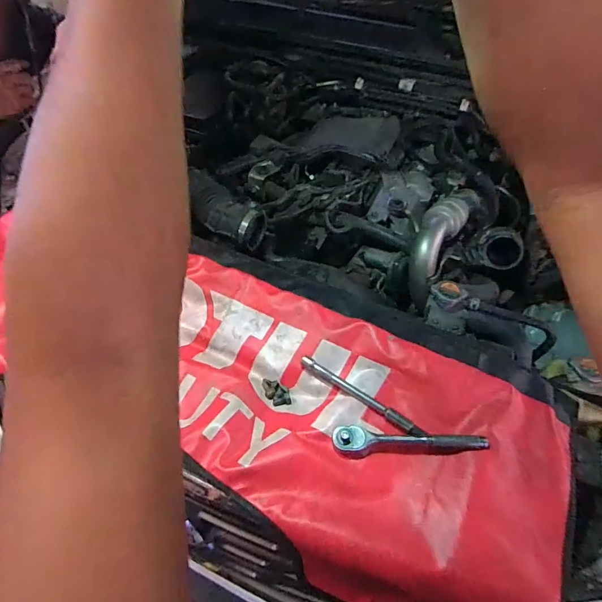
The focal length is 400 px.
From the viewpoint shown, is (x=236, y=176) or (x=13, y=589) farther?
(x=236, y=176)

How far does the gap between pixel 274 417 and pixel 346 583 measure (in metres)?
0.22

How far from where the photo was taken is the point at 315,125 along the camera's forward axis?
37.39 inches

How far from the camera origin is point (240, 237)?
768mm

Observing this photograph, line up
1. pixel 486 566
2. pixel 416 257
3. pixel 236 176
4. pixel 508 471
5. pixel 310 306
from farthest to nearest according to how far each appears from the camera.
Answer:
pixel 236 176 > pixel 416 257 > pixel 310 306 > pixel 508 471 > pixel 486 566

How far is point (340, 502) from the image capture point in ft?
1.65

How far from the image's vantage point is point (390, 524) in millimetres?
491

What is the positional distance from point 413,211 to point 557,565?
0.63 m

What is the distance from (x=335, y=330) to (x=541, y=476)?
32.4 cm

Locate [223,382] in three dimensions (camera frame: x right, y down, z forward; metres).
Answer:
(-0.115, 0.122, 0.599)

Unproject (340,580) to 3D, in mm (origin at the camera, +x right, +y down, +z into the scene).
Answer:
(49, 347, 497)

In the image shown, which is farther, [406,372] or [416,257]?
[416,257]

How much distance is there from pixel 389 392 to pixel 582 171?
44.6cm

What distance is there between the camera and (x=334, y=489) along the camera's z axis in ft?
1.68

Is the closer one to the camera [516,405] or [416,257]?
[516,405]

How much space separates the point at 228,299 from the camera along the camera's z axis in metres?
0.66

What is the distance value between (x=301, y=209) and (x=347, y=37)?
480 millimetres

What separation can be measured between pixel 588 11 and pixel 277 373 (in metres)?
0.53

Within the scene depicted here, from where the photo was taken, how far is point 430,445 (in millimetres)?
525

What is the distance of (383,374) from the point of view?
1.932 feet

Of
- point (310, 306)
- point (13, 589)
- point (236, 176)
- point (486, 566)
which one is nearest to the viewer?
point (13, 589)

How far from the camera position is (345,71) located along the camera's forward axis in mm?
1025

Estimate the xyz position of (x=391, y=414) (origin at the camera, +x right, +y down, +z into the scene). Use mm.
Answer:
(126, 157, 555)
